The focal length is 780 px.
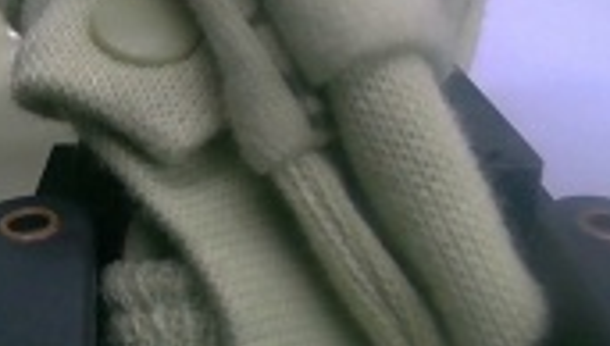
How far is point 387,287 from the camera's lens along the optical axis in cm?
7.5

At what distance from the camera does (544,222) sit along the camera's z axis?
0.267 feet

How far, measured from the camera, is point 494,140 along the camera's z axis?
9.0 cm

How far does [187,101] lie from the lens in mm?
75

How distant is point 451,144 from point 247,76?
0.064 ft

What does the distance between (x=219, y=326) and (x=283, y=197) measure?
0.01 metres

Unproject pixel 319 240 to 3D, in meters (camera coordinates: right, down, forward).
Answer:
(0.001, 0.006, 0.075)

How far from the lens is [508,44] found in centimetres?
37.5

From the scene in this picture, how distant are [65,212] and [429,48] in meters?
0.04

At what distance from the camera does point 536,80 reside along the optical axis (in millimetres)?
361

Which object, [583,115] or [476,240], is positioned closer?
[476,240]

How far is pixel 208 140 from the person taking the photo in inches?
3.04

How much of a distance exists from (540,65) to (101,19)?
32.3 cm

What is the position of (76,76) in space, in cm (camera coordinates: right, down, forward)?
(-2.2, -0.9, 7.2)

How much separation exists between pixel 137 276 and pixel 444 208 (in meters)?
0.03

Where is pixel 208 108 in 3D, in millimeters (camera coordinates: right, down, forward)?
(-10, -6, 76)

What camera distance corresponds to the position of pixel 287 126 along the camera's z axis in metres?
0.07

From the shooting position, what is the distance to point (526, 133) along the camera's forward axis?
1.103 feet

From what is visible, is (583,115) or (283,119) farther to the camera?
(583,115)

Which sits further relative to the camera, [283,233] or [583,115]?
[583,115]

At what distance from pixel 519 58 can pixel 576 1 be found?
0.07 meters
